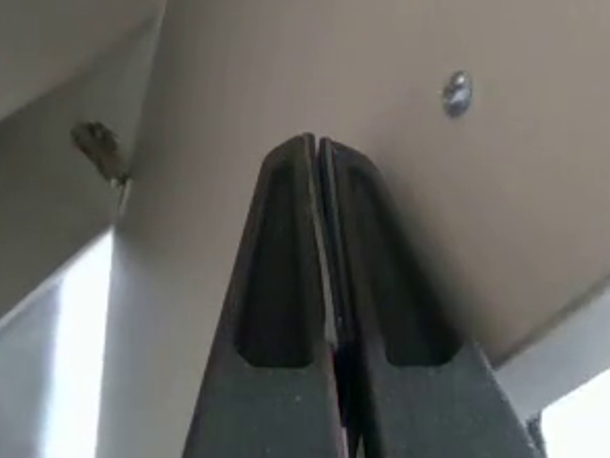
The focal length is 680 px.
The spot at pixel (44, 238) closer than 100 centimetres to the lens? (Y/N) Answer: Y
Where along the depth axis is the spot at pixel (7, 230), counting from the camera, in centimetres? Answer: 62.9 centimetres
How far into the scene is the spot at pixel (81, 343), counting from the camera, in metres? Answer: 0.769 metres
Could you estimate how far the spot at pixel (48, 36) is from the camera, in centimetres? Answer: 43.7 centimetres
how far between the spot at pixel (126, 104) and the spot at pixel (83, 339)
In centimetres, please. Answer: 32.3 centimetres
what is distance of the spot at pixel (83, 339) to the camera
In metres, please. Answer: 0.771 metres
